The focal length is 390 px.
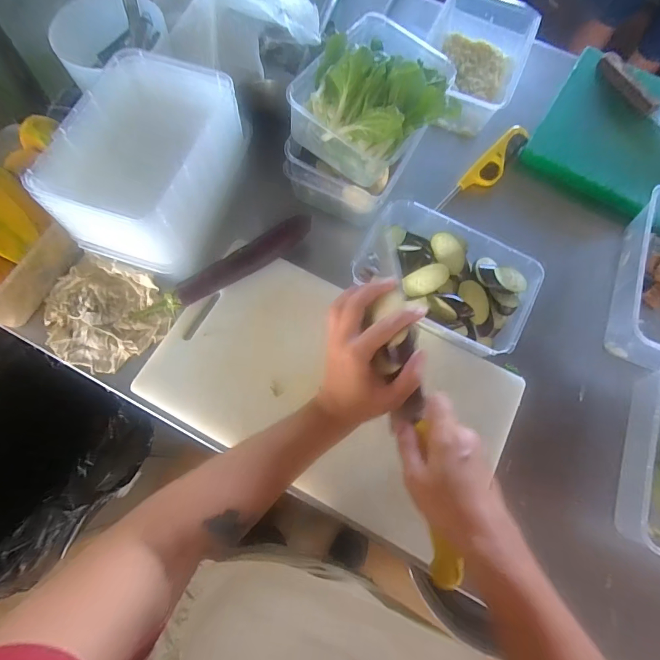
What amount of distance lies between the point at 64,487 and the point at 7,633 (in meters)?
0.580

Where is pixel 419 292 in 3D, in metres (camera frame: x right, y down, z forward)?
(0.114, -0.047, 0.497)

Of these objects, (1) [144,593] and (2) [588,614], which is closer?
(1) [144,593]

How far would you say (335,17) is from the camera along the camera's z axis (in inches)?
28.88

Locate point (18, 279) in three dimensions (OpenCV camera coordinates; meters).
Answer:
(-0.364, -0.059, 0.457)

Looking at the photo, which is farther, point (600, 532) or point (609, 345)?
point (609, 345)

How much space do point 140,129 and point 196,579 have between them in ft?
1.776

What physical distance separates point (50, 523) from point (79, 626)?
58.3 cm

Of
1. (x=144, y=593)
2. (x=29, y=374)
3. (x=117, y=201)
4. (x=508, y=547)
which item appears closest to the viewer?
(x=144, y=593)

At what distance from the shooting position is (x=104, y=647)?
223mm

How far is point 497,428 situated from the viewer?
0.480m

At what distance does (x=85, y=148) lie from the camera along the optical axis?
1.507ft

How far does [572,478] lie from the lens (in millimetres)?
486

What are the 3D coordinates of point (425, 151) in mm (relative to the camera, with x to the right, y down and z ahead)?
(173, -322, 708)

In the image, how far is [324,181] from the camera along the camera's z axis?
536 millimetres

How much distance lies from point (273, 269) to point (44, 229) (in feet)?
0.953

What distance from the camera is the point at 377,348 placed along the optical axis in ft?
1.179

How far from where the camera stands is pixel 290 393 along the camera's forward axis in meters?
0.488

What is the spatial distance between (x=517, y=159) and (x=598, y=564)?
587 millimetres

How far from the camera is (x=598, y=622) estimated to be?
0.436 metres

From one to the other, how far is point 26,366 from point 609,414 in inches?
41.64

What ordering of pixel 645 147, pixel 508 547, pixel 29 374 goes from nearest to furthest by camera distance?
pixel 508 547 < pixel 645 147 < pixel 29 374

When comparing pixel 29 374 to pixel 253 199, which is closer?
pixel 253 199
